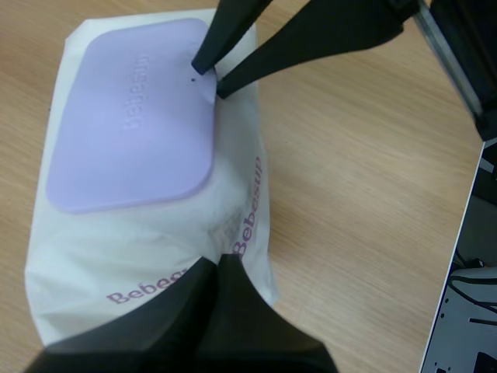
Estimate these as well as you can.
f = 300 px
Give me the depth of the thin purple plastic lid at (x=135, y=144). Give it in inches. It's about 4.5 in away.
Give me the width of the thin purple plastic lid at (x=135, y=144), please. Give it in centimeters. I'd put it at 6.6 cm.
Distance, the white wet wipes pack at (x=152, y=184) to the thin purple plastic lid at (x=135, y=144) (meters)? 0.017 m
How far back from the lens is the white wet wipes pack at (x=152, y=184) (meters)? It's roughly 0.115 m from the lens.
